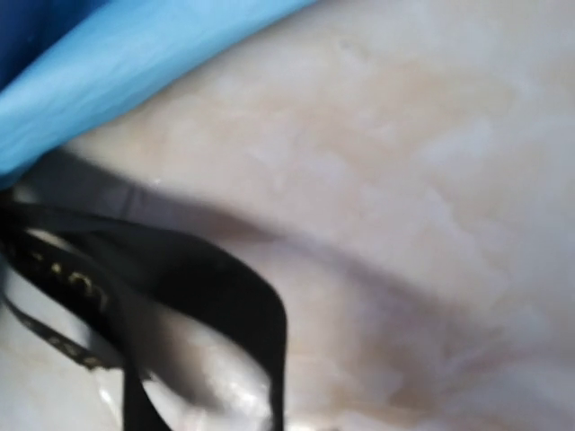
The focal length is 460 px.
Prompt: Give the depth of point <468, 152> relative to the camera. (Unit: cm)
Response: 12.8 centimetres

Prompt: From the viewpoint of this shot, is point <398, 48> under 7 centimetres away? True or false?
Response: false

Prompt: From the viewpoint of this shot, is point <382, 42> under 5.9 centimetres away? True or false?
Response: false

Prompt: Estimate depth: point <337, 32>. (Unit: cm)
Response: 14.2 centimetres

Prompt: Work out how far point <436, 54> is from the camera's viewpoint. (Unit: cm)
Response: 13.2 centimetres

